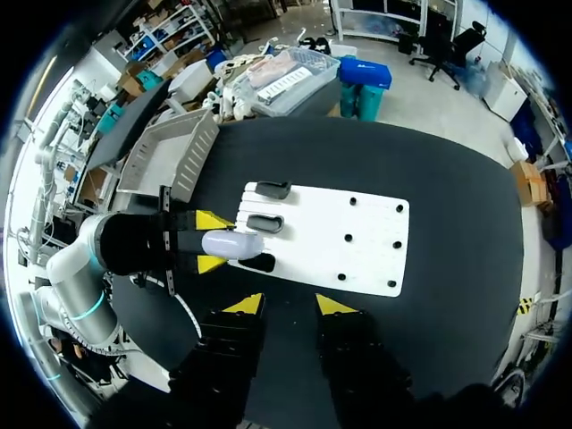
For this image, determine the depth of the surface at (191, 312).
12.6 in
Depth ordering question: the surface at (407, 161) in front of the surface at (415, 124) relative to the camera?
Yes
The surface at (130, 206) and the surface at (307, 216): distance?
23.9 in
camera-to-surface at (214, 208) minus camera-to-surface at (307, 216)?
2.4 in
